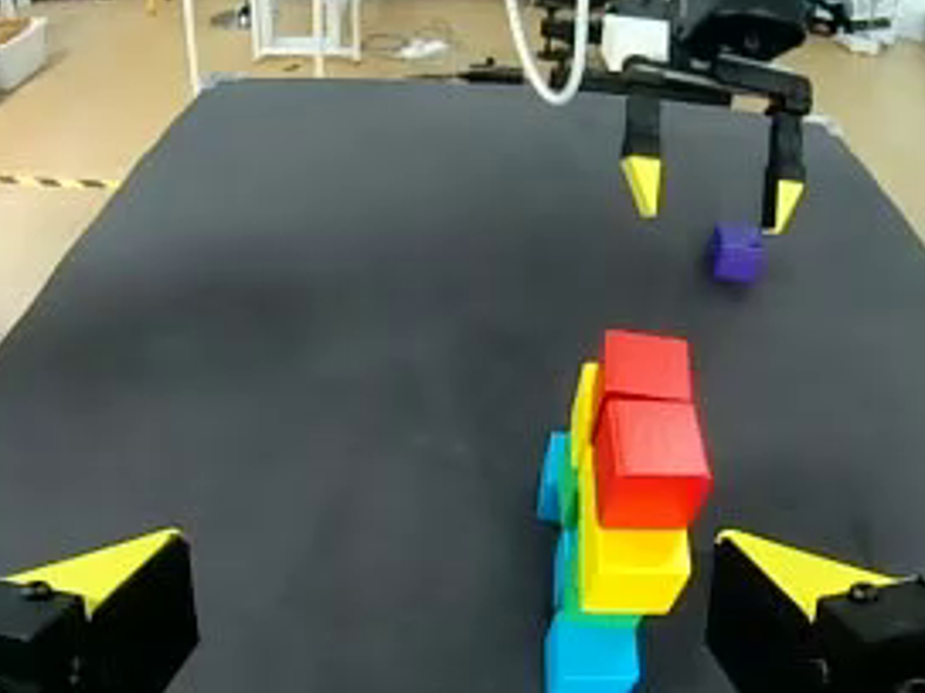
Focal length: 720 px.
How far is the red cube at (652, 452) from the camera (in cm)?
22.3
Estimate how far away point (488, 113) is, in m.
0.668
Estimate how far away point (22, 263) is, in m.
1.675
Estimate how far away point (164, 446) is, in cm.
33.8
